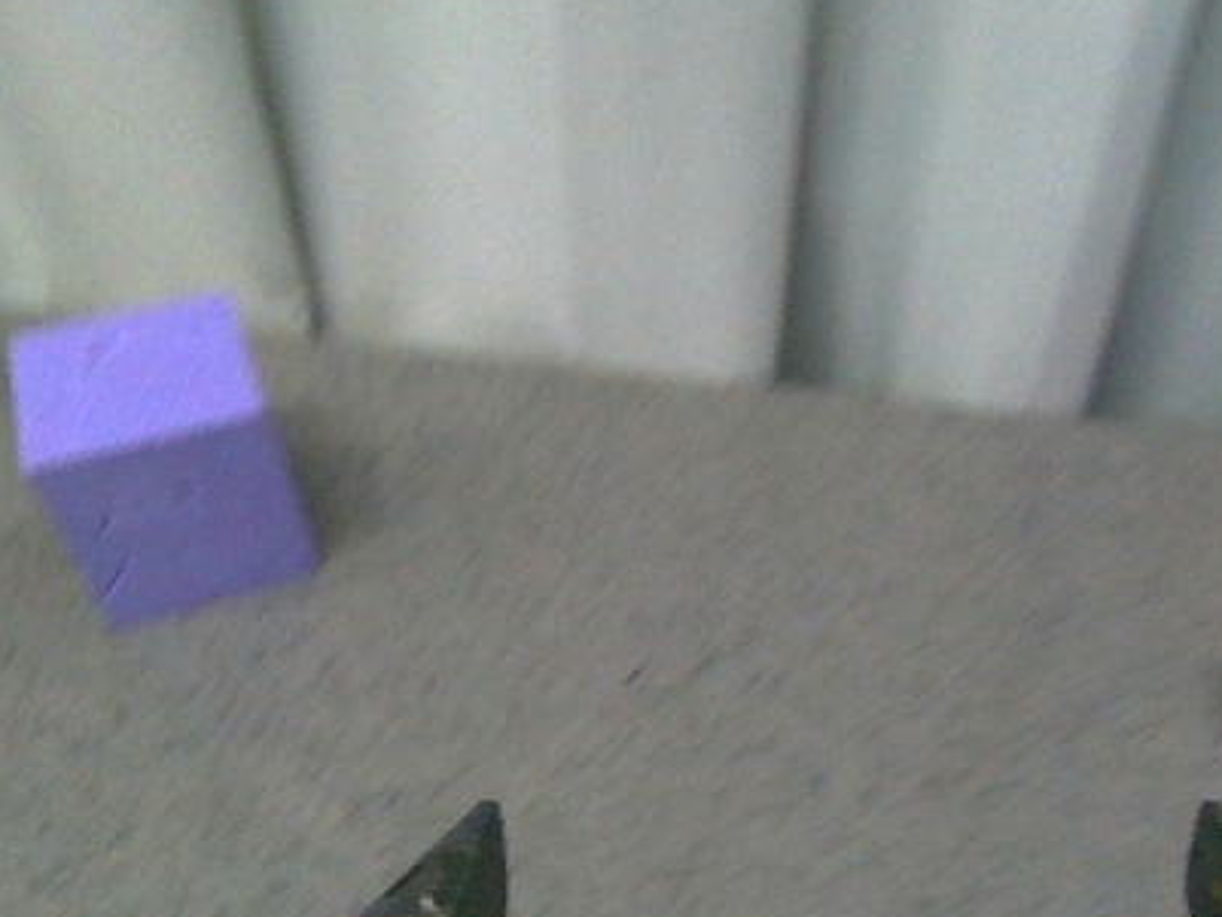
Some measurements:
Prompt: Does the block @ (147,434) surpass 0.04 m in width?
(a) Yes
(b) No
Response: a

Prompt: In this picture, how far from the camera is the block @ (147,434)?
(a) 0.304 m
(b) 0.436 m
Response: a

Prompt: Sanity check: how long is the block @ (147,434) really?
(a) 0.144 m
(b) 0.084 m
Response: b

